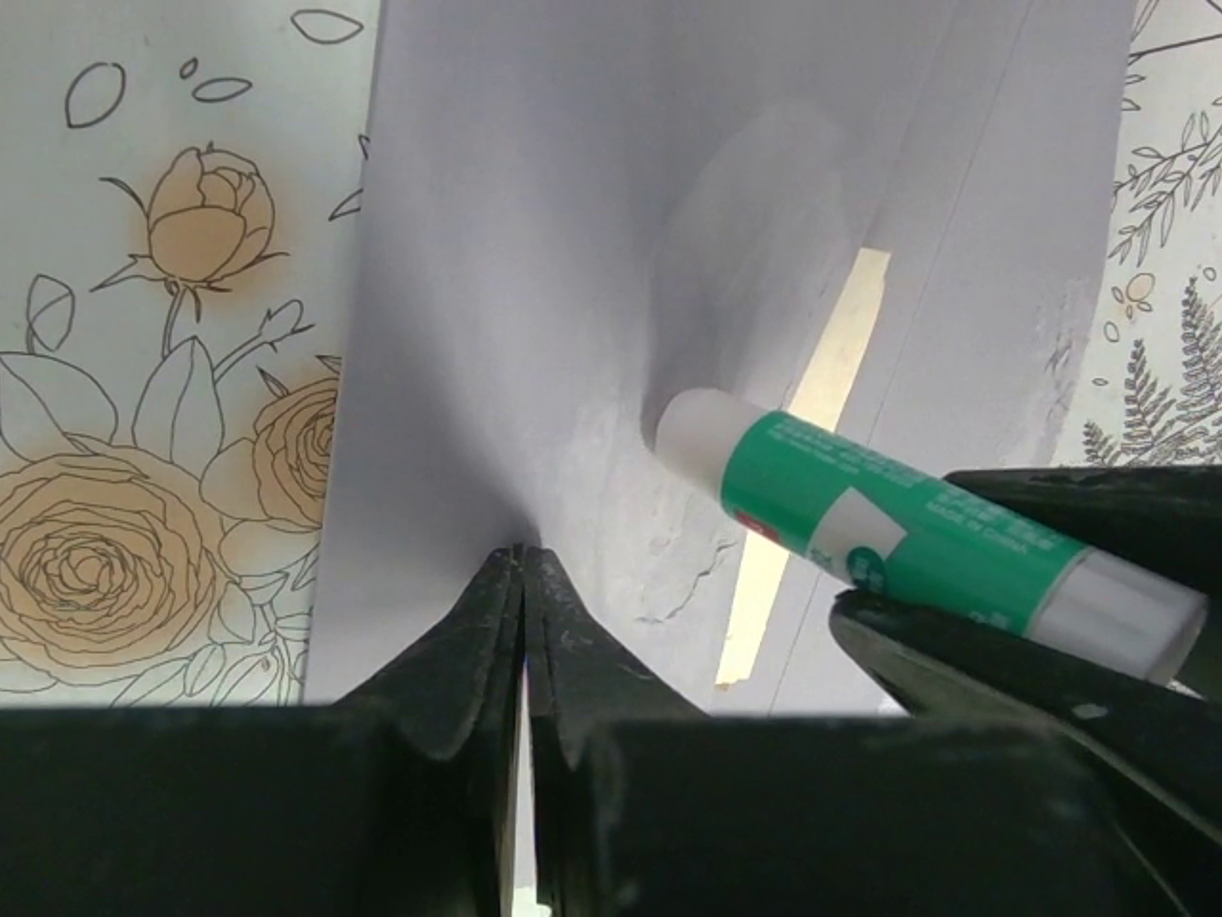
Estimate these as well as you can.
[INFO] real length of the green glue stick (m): 0.079
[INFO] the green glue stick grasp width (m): 0.016
